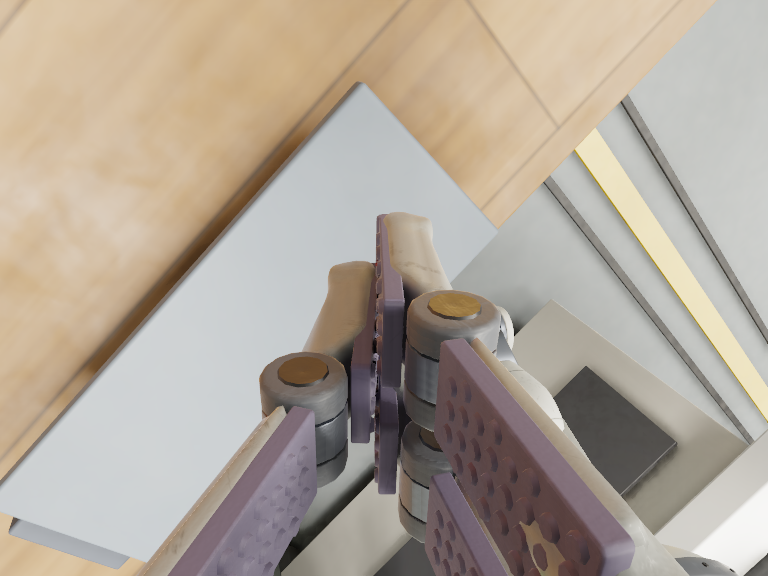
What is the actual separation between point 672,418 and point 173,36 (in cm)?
106.8

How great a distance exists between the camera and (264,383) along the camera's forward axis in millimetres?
90

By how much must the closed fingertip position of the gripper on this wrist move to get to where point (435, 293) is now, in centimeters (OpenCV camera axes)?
(1.0, -0.7, -3.8)

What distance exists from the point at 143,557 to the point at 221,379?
11.2 cm

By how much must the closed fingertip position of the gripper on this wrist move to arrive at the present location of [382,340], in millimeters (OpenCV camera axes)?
(1, 1, -35)

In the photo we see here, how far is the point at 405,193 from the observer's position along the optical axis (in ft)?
0.808

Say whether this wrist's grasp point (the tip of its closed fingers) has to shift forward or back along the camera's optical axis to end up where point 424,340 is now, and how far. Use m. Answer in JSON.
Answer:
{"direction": "back", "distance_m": 0.046}

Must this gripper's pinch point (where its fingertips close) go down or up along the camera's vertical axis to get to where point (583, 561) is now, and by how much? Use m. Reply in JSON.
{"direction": "down", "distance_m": 0.017}

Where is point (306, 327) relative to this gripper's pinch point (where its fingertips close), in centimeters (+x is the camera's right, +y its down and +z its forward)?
(-3.5, 1.0, 12.9)

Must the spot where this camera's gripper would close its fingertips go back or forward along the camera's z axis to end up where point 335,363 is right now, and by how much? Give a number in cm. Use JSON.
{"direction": "back", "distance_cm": 3.4}

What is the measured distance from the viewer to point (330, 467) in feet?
0.312

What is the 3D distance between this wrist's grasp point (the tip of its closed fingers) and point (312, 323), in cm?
13.3

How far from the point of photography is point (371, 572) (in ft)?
4.280

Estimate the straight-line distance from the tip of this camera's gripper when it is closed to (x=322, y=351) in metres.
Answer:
0.031

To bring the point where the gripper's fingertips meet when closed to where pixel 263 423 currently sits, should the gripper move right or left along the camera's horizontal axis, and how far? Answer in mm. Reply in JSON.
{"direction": "left", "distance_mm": 17}

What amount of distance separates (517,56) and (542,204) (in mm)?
1123

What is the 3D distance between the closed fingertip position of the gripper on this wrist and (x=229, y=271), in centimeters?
12.5

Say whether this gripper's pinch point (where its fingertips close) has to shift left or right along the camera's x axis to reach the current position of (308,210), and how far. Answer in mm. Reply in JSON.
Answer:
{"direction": "left", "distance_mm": 31}

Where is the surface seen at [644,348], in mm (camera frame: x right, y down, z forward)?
(819, 190, 1731)

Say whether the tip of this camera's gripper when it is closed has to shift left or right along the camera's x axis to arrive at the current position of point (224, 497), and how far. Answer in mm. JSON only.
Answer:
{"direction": "left", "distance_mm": 19}
